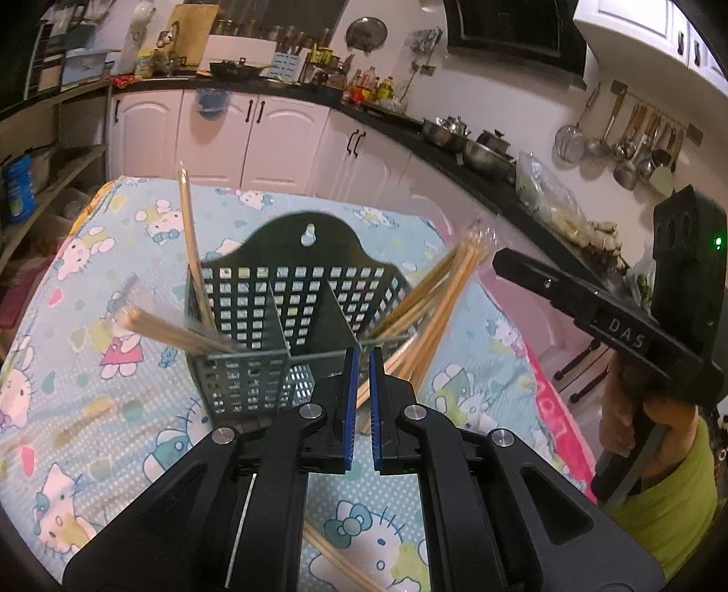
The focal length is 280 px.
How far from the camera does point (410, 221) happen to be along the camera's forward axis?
0.68 metres

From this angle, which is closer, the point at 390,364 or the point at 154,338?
the point at 154,338

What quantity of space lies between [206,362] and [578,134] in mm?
1253

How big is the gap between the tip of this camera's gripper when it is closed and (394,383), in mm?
39

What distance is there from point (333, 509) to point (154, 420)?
169 mm

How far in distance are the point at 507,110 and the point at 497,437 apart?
144.1cm

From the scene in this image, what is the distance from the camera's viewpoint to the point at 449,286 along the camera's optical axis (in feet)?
0.61

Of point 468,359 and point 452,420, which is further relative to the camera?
point 468,359

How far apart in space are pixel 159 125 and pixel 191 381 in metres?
1.47

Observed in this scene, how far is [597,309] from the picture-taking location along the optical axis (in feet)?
0.30

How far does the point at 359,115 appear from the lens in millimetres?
1066

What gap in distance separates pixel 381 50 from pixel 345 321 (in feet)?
7.27

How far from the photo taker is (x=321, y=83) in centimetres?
148.6

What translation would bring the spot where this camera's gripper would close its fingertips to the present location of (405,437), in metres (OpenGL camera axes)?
(0.012, -0.006, 0.061)

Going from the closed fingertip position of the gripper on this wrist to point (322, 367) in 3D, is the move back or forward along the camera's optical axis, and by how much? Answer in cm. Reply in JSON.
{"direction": "forward", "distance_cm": 6.7}

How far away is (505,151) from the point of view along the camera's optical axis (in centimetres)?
104.6

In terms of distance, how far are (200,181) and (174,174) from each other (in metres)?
0.17

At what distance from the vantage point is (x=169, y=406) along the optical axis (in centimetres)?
18.7

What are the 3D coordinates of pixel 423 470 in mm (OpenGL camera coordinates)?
(16, -46, -61)

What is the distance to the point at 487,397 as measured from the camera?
1.053 ft

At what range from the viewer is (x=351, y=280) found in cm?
24.6

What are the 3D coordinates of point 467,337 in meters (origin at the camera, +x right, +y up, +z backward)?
(0.159, -0.072, -0.406)

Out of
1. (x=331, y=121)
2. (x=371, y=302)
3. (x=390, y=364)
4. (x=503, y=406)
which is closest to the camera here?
(x=390, y=364)

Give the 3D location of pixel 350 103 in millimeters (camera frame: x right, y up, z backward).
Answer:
(-77, 1065, -1348)

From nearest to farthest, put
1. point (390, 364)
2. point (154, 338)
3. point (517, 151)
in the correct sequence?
point (154, 338) → point (390, 364) → point (517, 151)

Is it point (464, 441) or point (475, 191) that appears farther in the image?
point (475, 191)

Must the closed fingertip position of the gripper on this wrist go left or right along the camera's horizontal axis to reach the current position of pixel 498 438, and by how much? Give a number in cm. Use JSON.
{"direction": "right", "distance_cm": 3.7}
